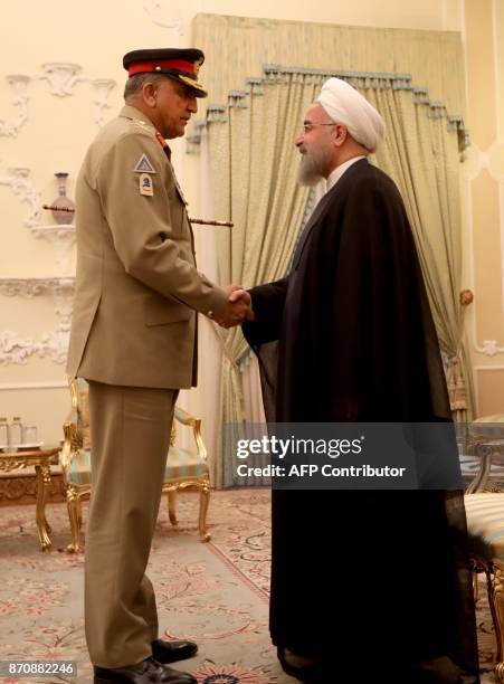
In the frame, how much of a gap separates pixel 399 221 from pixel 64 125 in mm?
4496

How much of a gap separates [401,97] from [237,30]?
4.78 ft

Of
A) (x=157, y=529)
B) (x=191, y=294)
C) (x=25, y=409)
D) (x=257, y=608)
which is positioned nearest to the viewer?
(x=191, y=294)

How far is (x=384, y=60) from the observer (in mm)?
7199

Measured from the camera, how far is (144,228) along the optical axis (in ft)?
8.09

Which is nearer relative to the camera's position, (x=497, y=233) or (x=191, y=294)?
(x=191, y=294)

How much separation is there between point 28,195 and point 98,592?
178 inches

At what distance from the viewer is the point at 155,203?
2523 mm

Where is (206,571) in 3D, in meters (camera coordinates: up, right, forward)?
(-1.12, -0.22, 4.27)

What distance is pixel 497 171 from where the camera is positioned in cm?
760

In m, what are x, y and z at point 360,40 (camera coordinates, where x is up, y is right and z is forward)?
(2.47, 0.89, 7.16)

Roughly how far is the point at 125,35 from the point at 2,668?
5.13m

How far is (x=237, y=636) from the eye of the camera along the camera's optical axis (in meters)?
3.17

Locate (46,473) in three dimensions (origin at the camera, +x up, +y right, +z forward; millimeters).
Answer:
(-759, -1189, 5051)

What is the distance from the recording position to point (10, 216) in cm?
647

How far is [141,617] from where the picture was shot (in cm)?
263

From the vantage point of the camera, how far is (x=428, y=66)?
7301 millimetres

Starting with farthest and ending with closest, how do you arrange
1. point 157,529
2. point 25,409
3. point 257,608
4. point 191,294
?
point 25,409 > point 157,529 > point 257,608 > point 191,294

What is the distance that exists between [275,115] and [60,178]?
177 cm

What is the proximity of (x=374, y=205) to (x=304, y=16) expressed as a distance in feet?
16.3

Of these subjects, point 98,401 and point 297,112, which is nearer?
point 98,401

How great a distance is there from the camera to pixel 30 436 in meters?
5.70

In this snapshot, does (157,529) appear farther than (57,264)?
No
